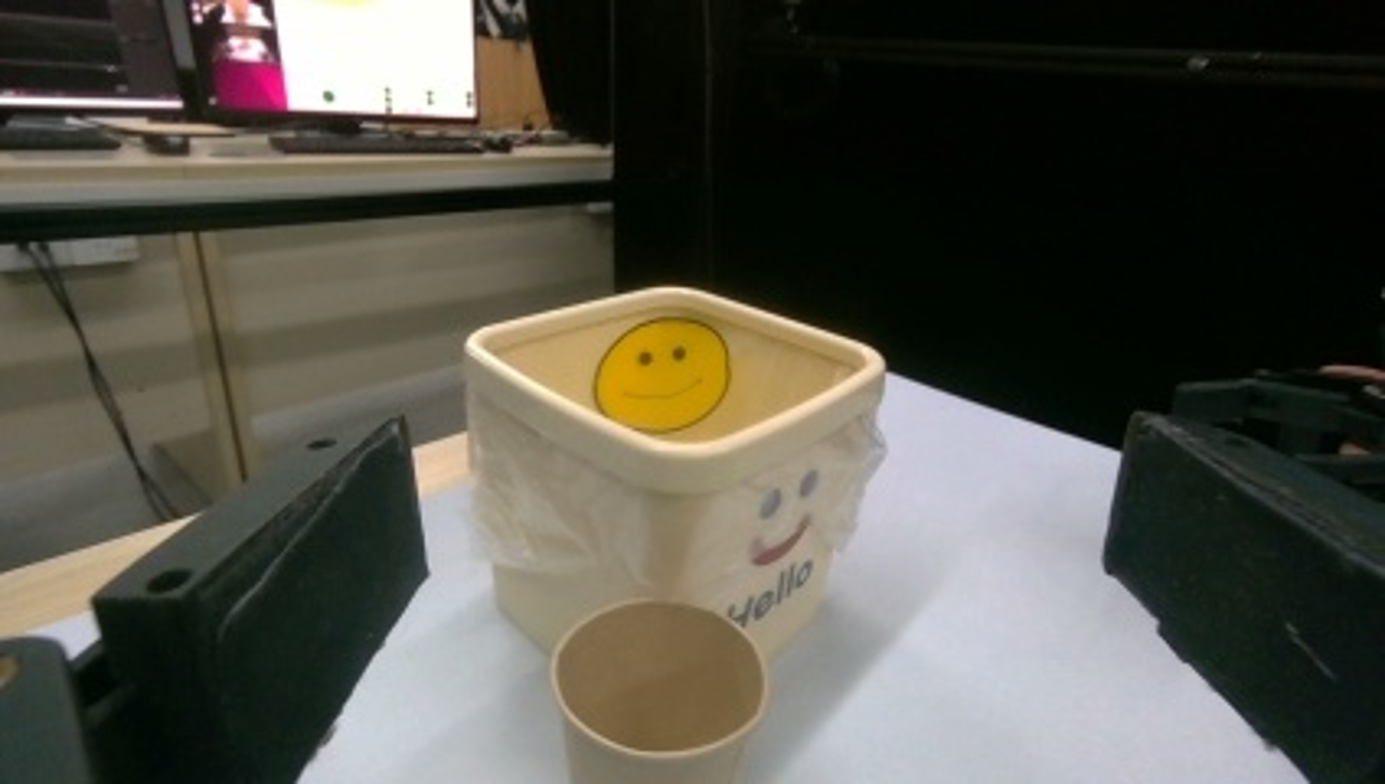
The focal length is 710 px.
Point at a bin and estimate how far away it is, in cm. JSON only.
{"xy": [674, 462], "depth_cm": 24.6}
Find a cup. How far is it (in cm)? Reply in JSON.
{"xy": [658, 694], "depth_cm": 28.1}
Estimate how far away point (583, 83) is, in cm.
189.5
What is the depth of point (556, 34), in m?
1.92
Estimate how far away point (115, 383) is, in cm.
121.6
